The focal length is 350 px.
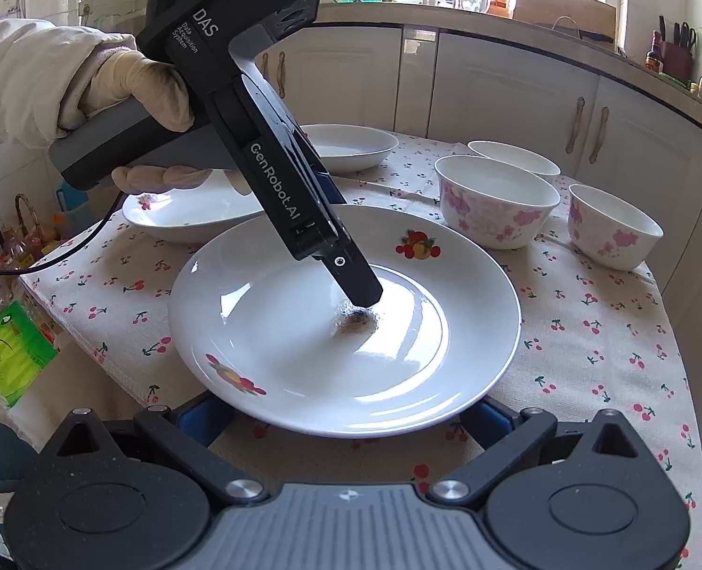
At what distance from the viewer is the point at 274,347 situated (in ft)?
0.514

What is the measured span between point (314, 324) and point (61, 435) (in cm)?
12.6

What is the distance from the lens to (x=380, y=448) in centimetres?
13.4

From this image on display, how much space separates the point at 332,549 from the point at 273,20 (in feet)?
0.657

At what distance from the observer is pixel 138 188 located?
0.177m

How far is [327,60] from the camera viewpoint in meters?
0.787

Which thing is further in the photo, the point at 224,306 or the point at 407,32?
the point at 407,32

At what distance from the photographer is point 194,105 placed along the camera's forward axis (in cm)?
14.9

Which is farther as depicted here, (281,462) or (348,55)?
(348,55)

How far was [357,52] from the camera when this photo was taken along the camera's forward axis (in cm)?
74.6

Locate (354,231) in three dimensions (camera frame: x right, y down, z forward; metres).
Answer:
(0.002, -0.034, 0.220)

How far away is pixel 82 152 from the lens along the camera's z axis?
0.158 m

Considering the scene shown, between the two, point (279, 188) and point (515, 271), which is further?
point (515, 271)

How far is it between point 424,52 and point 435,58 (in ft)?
0.100

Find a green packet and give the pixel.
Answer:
(12, 351)

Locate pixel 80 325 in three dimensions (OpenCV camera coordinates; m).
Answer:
(-0.181, 0.024, 0.183)

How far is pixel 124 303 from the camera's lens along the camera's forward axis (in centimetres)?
20.4

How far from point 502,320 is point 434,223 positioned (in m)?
0.087
